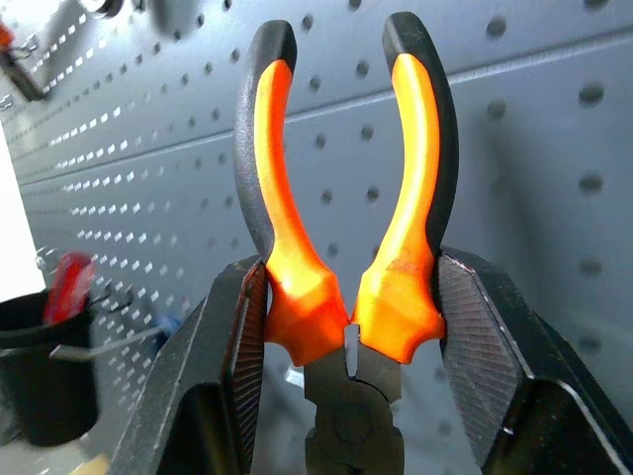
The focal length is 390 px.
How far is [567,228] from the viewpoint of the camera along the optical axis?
125 millimetres

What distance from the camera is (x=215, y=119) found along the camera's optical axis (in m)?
0.225

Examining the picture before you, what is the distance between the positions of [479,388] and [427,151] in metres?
0.049

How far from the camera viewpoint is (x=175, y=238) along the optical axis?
0.933 ft

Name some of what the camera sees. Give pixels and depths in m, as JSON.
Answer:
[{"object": "pegboard", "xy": [555, 148], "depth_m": 0.122}, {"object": "pliers", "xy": [407, 237], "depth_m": 0.084}]

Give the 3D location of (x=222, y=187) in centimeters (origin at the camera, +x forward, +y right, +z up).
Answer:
(23.4, -5.4, 2.9)

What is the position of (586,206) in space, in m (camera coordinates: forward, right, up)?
(0.120, 0.085, 0.009)

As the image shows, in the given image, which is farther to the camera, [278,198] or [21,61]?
[21,61]

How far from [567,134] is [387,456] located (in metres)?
0.106

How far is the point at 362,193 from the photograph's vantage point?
169 millimetres

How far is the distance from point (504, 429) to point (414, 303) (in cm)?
2.7

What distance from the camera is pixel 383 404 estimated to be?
8.0cm

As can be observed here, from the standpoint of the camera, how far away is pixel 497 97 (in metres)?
0.128

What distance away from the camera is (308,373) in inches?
3.32

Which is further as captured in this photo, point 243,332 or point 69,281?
point 69,281

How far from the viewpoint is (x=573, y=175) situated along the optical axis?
120 millimetres

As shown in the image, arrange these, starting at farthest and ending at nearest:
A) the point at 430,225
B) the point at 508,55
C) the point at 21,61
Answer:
the point at 21,61, the point at 508,55, the point at 430,225

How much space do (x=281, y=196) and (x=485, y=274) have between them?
0.045 metres
